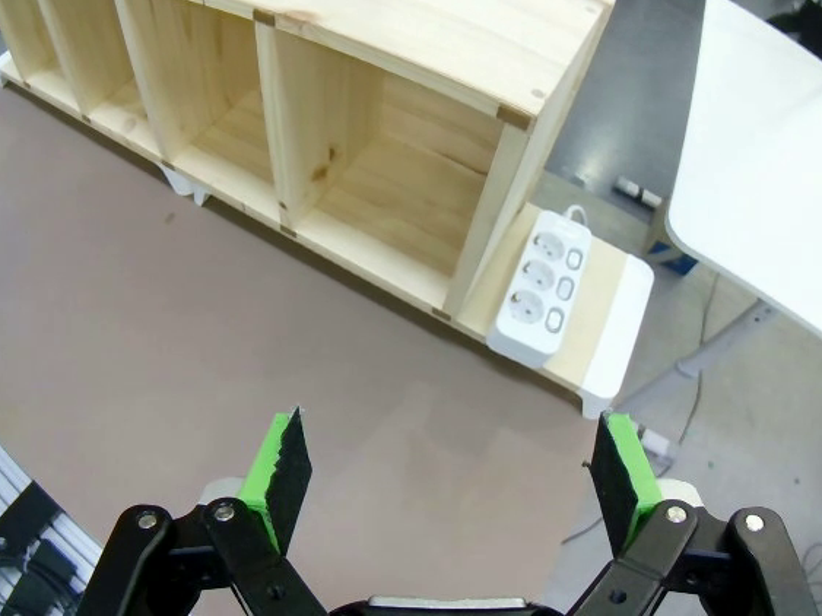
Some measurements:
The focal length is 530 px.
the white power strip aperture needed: 2.7 inches.
